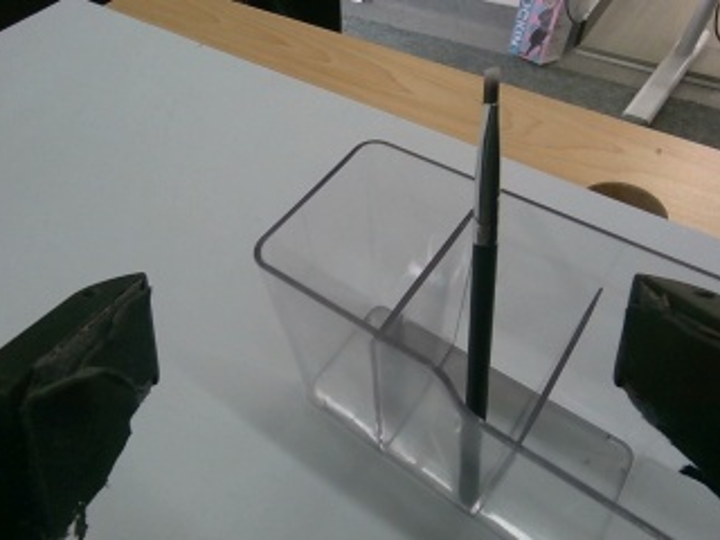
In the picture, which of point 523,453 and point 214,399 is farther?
point 214,399

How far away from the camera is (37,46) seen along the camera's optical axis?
0.42 metres

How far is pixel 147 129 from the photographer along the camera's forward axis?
34.3 cm

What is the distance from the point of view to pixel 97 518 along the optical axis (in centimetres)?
19.2

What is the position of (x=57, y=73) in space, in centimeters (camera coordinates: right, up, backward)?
(-25.3, 16.4, -39.4)

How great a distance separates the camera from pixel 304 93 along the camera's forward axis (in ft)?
1.17

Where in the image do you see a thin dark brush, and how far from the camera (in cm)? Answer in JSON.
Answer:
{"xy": [480, 282], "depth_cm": 15.0}

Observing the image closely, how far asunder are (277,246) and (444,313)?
7.5cm

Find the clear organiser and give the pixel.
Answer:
[448, 372]

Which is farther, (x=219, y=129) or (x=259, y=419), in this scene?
(x=219, y=129)

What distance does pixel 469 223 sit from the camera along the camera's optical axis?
0.490ft

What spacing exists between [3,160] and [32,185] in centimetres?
4.2

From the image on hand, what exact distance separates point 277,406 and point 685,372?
6.71 inches

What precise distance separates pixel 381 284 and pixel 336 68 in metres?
0.27

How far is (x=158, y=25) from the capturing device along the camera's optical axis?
1.560 ft

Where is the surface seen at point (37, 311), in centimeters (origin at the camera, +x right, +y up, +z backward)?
(-17.4, -2.2, -25.4)

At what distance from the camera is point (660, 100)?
1274 mm

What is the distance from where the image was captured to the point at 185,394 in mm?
222

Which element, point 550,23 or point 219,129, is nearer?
point 219,129
